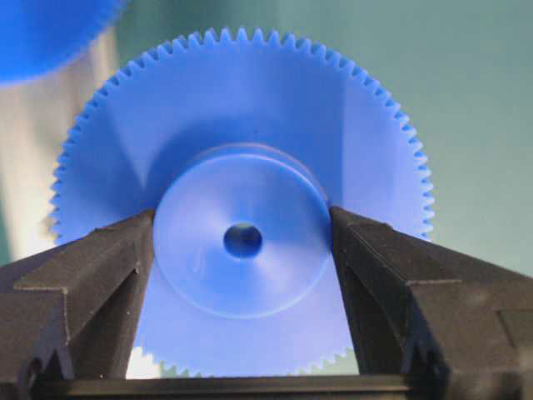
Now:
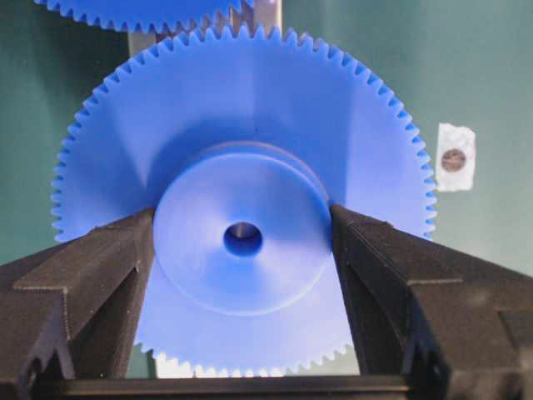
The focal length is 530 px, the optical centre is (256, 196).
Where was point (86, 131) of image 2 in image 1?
moved
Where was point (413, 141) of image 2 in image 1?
moved
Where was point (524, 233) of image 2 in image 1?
hidden
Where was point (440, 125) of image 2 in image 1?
hidden
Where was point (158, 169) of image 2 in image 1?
moved
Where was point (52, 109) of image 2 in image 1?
out of view
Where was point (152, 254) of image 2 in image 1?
moved
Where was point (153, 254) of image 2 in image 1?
moved
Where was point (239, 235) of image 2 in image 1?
moved
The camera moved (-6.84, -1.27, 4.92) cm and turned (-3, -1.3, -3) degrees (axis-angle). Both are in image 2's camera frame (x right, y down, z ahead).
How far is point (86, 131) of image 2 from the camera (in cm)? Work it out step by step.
Match in image 1: it moved, so can't triangulate
Depth by eye ≈ 16.1 cm
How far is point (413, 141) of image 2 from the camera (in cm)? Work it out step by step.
Match in image 1: it moved, so can't triangulate
Depth by eye ≈ 16.4 cm
